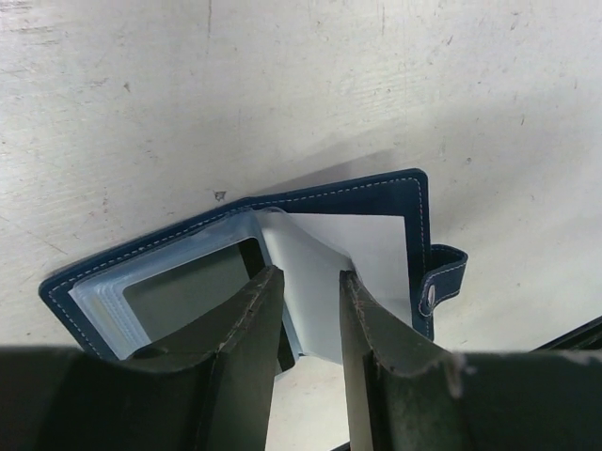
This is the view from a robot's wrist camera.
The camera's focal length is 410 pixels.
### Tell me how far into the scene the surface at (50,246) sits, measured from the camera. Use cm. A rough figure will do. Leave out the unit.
15

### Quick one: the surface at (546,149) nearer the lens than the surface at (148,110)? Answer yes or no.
no

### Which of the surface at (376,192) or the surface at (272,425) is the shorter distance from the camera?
surface at (376,192)

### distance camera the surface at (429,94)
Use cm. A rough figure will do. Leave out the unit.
18

